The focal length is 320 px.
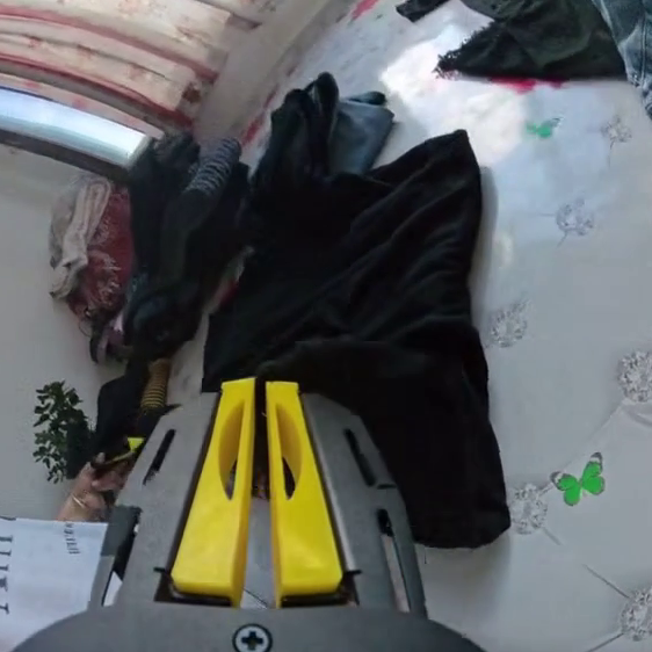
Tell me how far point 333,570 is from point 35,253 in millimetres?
2546

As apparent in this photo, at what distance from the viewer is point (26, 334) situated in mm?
1428

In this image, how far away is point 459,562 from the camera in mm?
221

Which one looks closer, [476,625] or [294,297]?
[476,625]

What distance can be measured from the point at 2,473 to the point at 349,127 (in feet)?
7.266

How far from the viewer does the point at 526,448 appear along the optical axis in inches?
9.20

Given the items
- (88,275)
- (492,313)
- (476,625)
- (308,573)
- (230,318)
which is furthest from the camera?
(88,275)

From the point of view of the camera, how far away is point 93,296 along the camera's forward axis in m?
1.541

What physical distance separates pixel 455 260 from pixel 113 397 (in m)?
1.120

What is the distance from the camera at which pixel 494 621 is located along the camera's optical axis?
6.82 inches

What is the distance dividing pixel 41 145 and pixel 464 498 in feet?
7.961

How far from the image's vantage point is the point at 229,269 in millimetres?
981

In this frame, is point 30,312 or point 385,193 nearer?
point 385,193

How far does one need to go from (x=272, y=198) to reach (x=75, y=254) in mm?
1511

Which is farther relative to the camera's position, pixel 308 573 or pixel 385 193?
pixel 385 193

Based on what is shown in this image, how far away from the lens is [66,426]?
1.156 m

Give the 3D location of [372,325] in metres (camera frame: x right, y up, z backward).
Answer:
(0.051, 0.001, -0.356)

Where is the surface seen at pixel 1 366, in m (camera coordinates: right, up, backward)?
(-1.878, -0.143, -1.258)

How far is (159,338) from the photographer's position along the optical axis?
3.644 ft

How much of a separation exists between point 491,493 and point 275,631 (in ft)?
0.780

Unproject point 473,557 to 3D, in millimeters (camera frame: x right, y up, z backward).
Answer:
(136, -179, -216)

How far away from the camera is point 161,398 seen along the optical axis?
39.97 inches

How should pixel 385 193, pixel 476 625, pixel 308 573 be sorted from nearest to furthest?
pixel 308 573, pixel 476 625, pixel 385 193
